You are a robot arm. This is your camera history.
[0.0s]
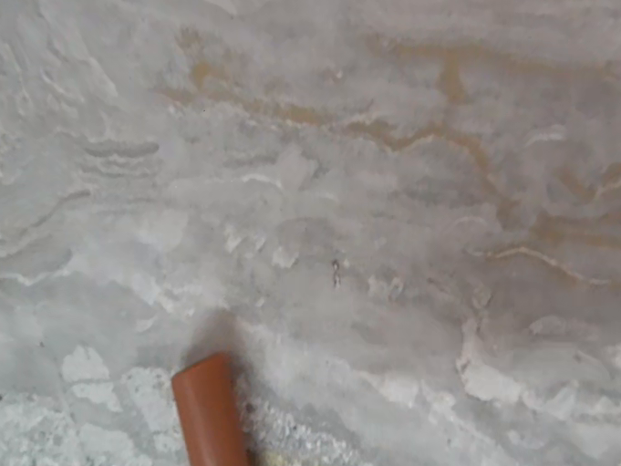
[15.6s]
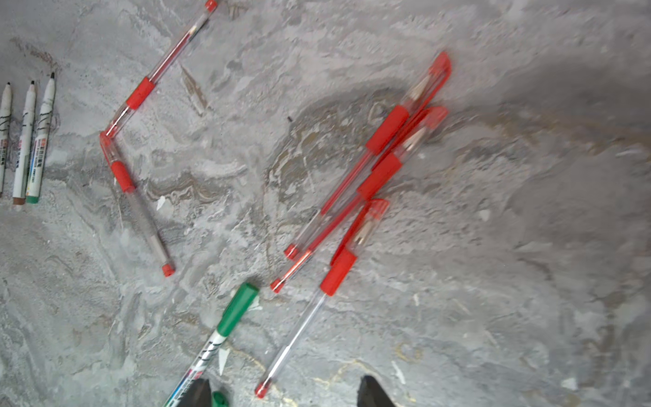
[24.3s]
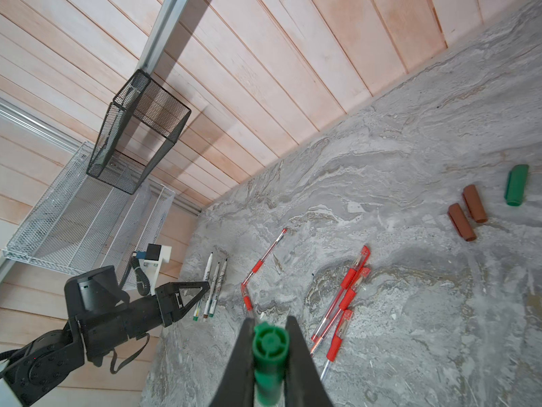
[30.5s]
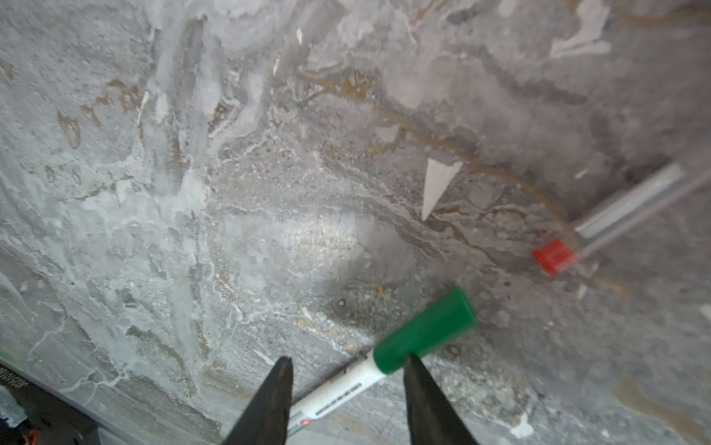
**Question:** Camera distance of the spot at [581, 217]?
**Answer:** 3.0 inches

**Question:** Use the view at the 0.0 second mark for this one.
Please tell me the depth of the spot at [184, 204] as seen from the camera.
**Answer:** 5.3 inches

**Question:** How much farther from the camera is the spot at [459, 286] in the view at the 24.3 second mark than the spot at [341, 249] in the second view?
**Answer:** 1.7 inches

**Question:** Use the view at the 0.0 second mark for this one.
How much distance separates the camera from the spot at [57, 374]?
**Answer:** 5.7 inches

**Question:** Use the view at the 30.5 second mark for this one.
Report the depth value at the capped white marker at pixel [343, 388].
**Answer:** 4.6 inches

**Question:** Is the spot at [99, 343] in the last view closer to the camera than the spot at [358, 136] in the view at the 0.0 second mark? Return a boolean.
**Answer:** false

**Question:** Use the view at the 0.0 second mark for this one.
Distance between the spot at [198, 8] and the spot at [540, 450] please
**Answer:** 4.4 inches

